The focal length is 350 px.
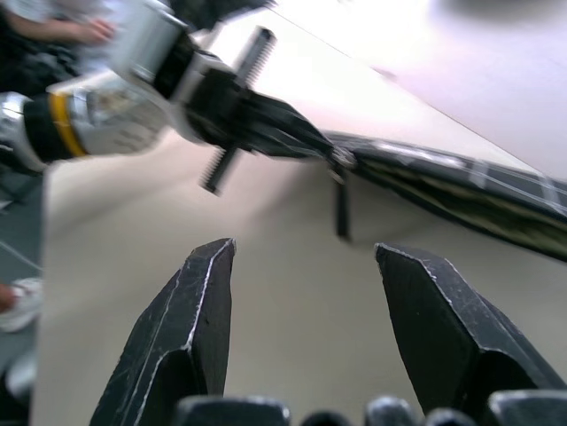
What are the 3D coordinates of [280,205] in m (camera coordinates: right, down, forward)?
(0.001, -0.006, 0.285)

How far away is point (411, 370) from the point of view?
0.079 meters

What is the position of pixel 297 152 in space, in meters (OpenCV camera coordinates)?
(0.012, -0.040, 0.230)

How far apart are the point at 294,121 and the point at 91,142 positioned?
0.189 meters

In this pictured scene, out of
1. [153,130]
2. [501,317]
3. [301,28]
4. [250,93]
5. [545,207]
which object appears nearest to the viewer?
[501,317]

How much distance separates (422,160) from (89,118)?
0.860 ft

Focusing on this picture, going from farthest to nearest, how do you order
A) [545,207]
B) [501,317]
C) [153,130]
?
[153,130] > [545,207] > [501,317]

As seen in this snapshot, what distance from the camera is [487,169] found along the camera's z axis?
0.194 metres

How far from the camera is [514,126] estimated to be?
0.291 metres

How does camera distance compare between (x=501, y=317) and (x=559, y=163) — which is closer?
(x=501, y=317)

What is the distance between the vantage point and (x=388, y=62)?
1.292 feet

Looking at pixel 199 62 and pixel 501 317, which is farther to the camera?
pixel 199 62

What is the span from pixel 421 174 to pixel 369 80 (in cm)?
21.5

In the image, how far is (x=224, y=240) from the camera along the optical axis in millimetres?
94

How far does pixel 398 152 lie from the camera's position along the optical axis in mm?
214

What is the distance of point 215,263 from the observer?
0.078 meters

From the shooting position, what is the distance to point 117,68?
0.663 feet

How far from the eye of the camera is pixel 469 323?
62 millimetres

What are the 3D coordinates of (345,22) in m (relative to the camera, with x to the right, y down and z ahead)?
(0.093, -0.265, 0.483)

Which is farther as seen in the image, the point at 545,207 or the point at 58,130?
the point at 58,130

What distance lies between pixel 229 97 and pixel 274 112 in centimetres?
3.1

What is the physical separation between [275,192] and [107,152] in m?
0.159

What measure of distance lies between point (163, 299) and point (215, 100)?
0.596 feet
